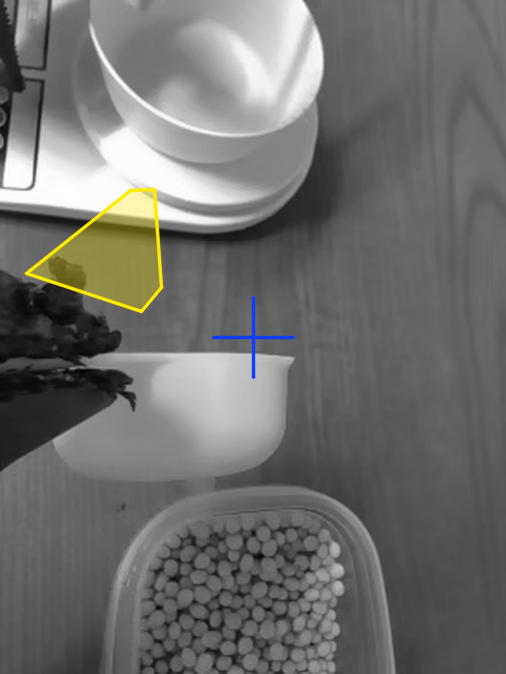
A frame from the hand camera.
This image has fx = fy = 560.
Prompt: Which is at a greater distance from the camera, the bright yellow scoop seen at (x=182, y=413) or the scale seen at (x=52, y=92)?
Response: the scale

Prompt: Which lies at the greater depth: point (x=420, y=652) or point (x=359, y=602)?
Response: point (x=420, y=652)

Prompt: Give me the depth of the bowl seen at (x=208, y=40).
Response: about 32.8 cm

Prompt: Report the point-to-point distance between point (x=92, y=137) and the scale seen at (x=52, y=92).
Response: about 3.6 cm

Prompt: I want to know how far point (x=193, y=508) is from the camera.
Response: about 23.1 cm

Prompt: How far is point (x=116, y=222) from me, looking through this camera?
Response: about 31.4 cm

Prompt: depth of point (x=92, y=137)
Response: about 30.4 cm

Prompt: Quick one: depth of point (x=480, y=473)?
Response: about 36.8 cm

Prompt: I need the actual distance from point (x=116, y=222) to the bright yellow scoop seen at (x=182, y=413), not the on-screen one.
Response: about 22.8 cm

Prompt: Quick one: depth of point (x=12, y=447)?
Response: about 6.3 cm

